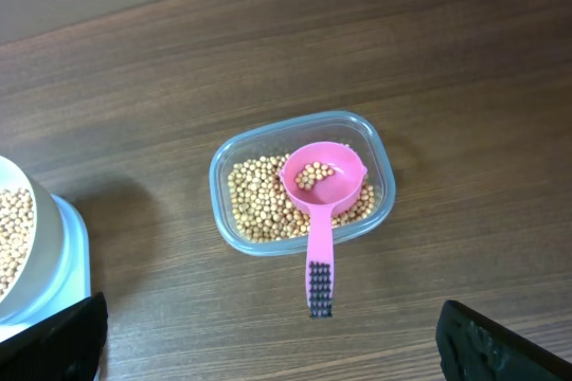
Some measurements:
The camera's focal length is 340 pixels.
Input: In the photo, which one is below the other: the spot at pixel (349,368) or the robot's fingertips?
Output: the spot at pixel (349,368)
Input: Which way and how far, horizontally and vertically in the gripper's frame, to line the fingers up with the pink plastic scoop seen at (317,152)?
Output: right 4.2 cm, down 3.7 cm
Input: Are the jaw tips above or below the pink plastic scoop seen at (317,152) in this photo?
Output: below
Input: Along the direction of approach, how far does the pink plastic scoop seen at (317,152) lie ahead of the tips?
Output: 25.4 cm
